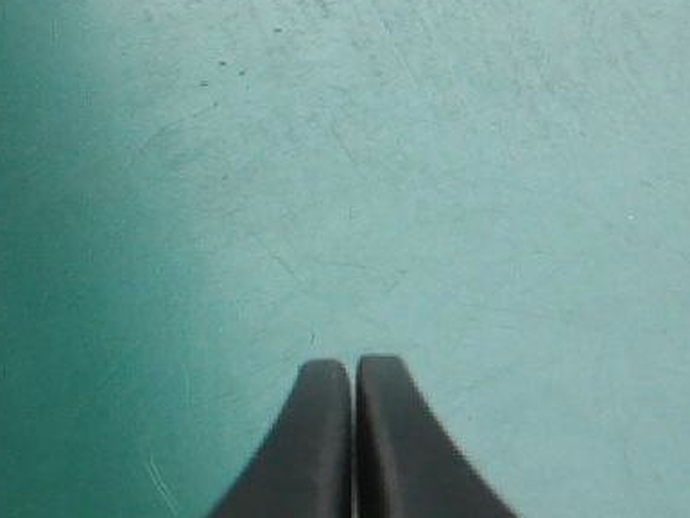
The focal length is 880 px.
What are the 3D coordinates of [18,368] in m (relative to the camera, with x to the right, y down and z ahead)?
(-0.110, 0.037, 0.304)

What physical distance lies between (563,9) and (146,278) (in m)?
0.215

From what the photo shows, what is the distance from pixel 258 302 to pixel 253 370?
0.084ft

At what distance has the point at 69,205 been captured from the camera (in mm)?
336

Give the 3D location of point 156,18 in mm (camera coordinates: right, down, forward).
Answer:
(-83, -106, 384)

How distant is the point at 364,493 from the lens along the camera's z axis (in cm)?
10.1

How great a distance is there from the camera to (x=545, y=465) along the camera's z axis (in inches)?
11.29

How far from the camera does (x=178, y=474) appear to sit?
0.940 feet

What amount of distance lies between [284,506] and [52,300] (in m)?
0.254

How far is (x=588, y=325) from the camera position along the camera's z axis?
310mm

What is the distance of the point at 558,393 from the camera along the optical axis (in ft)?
0.979

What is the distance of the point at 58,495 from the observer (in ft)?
0.932

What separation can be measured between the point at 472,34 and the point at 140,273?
0.175 meters

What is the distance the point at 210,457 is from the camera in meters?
0.289

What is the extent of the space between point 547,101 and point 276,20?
0.123 metres

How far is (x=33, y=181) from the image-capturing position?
1.122 ft

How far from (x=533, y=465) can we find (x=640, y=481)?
0.033m

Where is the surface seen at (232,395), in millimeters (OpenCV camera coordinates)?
(-37, 45, 299)
